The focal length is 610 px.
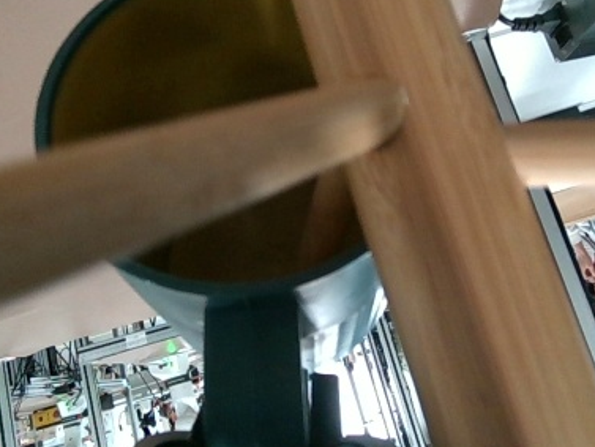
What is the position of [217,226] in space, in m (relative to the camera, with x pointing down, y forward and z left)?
(0.001, 0.175, 0.023)

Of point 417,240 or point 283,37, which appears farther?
point 283,37

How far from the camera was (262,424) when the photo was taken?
0.106 meters

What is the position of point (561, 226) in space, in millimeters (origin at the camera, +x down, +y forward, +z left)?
(3, 553, -241)

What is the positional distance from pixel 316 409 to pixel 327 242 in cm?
3.9

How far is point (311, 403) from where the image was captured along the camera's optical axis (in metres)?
0.144

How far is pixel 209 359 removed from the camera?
108mm

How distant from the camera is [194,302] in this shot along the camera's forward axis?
0.350 feet

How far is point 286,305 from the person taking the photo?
0.354 feet

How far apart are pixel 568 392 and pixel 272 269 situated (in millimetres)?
98

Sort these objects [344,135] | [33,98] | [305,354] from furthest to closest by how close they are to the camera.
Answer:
[33,98], [305,354], [344,135]

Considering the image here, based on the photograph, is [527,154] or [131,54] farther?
[131,54]

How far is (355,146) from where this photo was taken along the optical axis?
0.260ft

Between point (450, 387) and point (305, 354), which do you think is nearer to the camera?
point (450, 387)

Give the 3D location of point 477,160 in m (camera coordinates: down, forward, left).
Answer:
(-0.009, 0.082, -0.024)

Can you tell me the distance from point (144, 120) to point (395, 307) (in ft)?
0.308

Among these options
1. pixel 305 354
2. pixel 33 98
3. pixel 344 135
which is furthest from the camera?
pixel 33 98

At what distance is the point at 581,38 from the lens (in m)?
0.567

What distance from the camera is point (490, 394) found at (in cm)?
7.6

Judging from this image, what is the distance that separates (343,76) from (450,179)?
0.022 m

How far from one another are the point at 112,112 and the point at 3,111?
42.2 centimetres

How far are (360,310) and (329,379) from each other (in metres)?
0.030

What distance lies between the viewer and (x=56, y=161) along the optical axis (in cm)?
6.1
